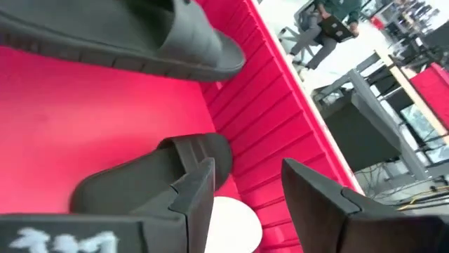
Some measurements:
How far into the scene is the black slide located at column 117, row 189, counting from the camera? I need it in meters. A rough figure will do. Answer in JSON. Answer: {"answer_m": 0.29}
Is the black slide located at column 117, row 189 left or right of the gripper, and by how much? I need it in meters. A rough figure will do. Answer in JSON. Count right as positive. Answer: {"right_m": -0.15}
